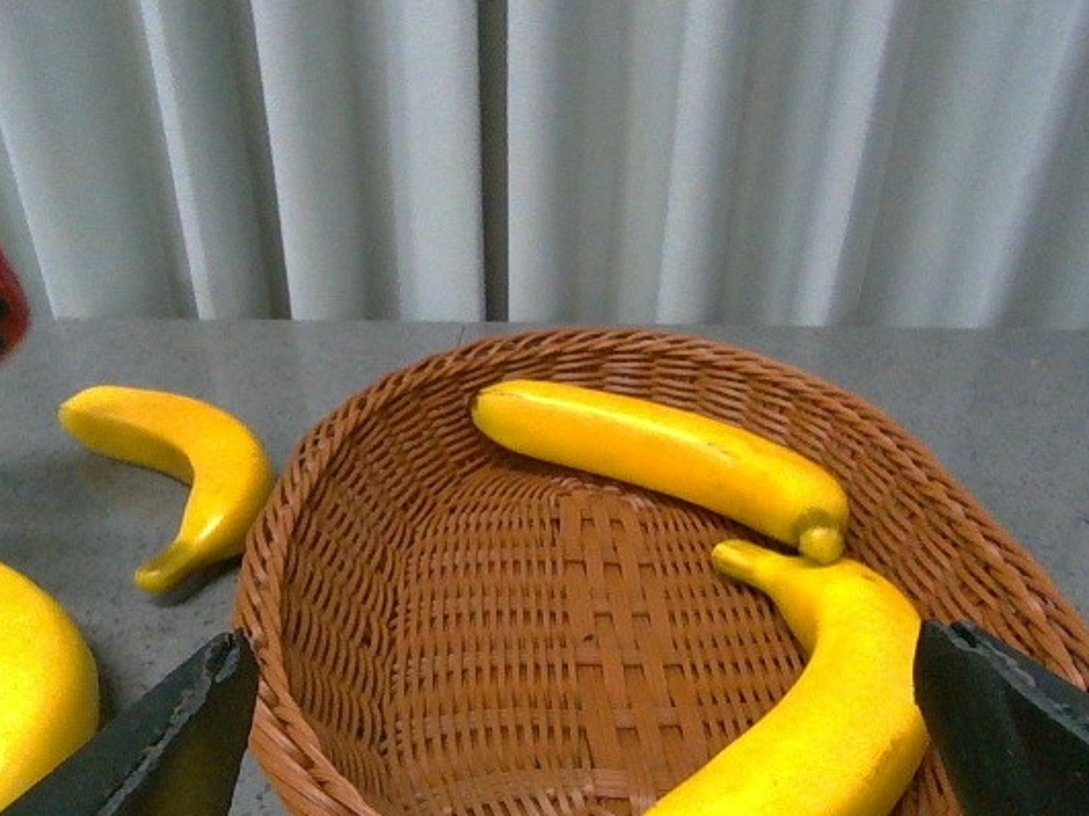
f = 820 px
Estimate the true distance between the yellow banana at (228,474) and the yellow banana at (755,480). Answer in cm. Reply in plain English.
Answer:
Roughly 23.3cm.
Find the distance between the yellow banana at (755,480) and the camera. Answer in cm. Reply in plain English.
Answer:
It's roughly 34.3cm from the lens.
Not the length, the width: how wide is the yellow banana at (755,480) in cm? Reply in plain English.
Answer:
About 3.8cm across.
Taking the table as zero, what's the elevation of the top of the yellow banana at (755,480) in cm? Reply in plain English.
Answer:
It reaches 5.2cm.
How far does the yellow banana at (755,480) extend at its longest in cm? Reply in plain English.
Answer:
Maybe 17.6cm.
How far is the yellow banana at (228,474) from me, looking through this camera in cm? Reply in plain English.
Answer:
Close to 37.3cm.
